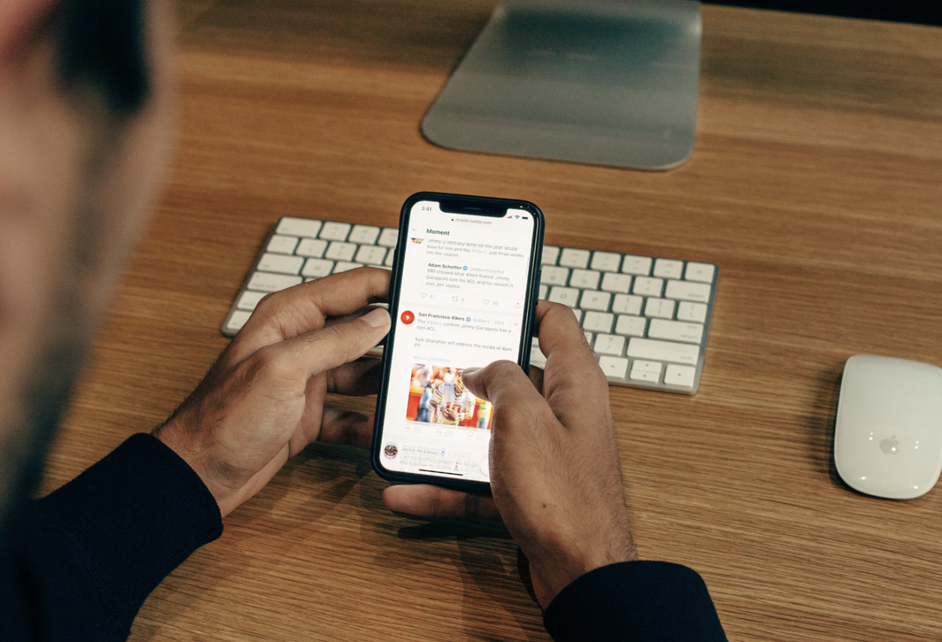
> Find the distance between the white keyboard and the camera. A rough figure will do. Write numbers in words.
fifty-seven centimetres
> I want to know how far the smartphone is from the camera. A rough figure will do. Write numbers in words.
fifty centimetres
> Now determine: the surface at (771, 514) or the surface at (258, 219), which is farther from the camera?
the surface at (258, 219)
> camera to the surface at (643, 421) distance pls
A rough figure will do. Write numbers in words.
fifty-one centimetres
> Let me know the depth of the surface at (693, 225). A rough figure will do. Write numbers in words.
sixty-two centimetres
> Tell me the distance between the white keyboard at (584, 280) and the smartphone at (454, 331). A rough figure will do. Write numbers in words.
ten centimetres
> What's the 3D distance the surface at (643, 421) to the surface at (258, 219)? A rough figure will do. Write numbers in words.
twenty-eight centimetres
